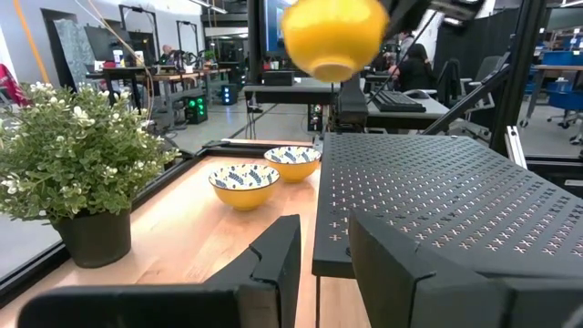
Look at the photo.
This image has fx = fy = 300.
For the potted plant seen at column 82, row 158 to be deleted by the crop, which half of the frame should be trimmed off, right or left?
Left
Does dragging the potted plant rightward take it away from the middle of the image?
No
